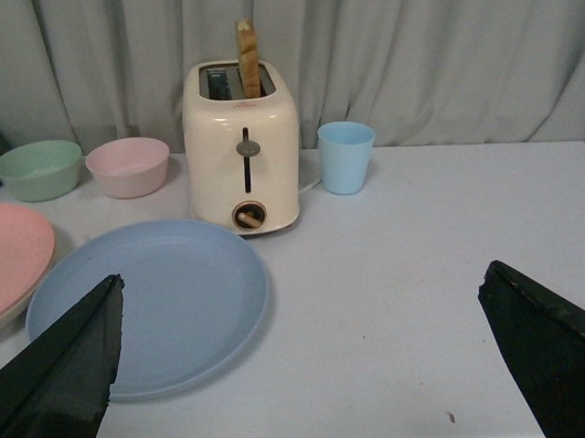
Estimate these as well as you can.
In 3D, how far are the fingertips from the toaster at pixel (242,140)? Answer in mm.
368
How far does the plate at pixel (195,280) sit from the gripper fingertips? Answer in mm.
385
